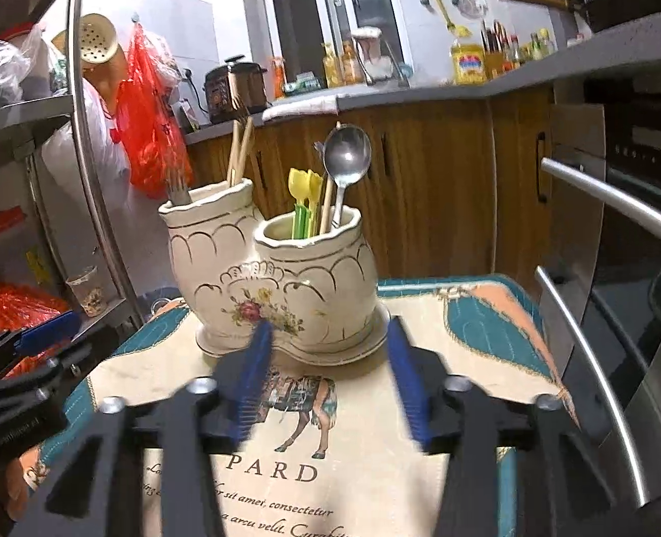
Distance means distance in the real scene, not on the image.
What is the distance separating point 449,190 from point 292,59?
122.3cm

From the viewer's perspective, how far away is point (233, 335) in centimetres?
25.6

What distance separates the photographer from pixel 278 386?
243mm

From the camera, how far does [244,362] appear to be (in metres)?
0.091

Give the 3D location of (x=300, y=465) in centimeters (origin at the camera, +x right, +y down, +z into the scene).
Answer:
(-1.8, 12.6, 17.0)

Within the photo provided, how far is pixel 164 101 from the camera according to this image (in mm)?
877

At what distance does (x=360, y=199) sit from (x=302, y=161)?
0.811ft

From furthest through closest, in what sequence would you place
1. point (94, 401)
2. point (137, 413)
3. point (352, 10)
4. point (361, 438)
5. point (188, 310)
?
point (352, 10), point (188, 310), point (94, 401), point (361, 438), point (137, 413)

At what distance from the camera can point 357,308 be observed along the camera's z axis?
0.225 m

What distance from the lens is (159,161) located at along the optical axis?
0.892 meters

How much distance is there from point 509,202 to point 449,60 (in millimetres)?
873

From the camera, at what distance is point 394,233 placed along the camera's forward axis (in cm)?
111.7

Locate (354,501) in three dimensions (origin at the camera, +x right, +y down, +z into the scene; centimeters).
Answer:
(1.4, 13.3, 14.2)

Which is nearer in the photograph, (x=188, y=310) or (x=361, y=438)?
(x=361, y=438)

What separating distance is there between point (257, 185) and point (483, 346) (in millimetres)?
1074

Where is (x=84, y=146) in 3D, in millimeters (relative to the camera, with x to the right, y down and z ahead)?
(-470, -223, 423)

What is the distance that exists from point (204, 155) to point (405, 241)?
34.08 inches

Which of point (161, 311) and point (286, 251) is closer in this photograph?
point (286, 251)

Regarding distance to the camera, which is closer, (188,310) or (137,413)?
(137,413)

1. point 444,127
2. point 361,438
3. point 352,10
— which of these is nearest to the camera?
point 361,438

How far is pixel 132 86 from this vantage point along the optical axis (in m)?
0.691

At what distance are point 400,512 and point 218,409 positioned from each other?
0.131 m

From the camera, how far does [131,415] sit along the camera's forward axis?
6.3 centimetres
